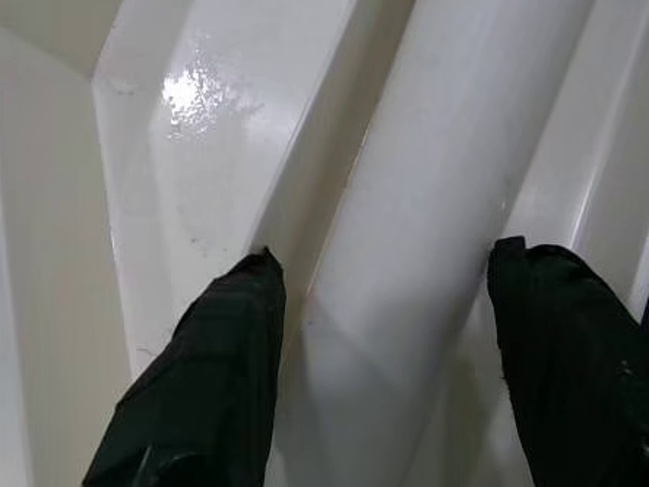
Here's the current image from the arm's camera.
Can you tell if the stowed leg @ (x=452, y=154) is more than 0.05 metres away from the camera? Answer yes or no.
Yes.
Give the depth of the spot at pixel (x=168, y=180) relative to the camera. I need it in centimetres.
14 centimetres.
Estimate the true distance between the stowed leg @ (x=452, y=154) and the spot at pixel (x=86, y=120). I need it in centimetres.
10 centimetres.
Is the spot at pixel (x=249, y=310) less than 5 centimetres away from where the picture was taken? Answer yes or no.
No.
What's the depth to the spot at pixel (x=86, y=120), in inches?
6 inches.
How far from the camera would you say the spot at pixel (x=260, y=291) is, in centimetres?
9 centimetres.
